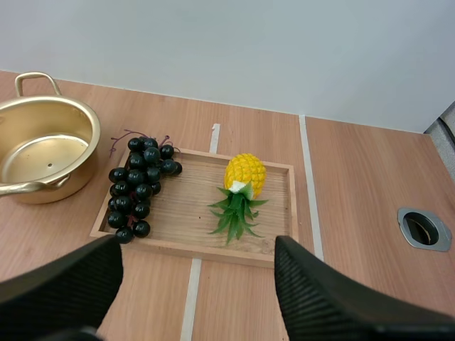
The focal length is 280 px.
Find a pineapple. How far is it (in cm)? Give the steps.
Position in the image: (245, 175)
Edges: (230, 240), (248, 154)
Size in pixels = √((248 - 230)² + (240 - 154)²) = 88 px
True size ≈ 11.8 cm
Distance = focal length × true size / size in pixels = 280 × 11.8 / 88 = 37.5 cm
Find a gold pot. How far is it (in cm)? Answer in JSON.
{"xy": [50, 133], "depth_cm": 42.5}
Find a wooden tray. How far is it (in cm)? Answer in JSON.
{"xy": [180, 219], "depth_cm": 37.3}
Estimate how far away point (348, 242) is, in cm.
39.3
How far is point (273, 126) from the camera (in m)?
0.52
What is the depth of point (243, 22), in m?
0.41
